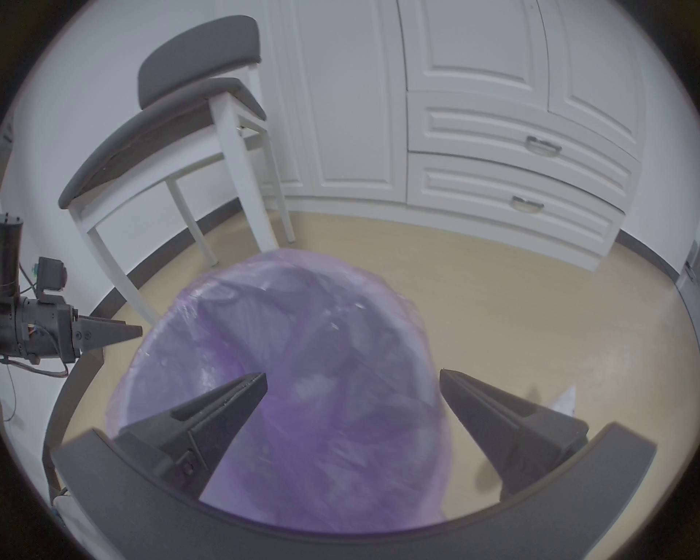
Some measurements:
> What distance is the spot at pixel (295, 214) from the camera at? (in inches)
34.5 in
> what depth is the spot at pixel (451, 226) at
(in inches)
24.4 in
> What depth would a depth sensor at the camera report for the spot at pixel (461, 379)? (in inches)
3.0 in
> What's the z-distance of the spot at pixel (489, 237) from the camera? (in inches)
22.5 in
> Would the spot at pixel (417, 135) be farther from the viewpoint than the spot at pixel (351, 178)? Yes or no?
No
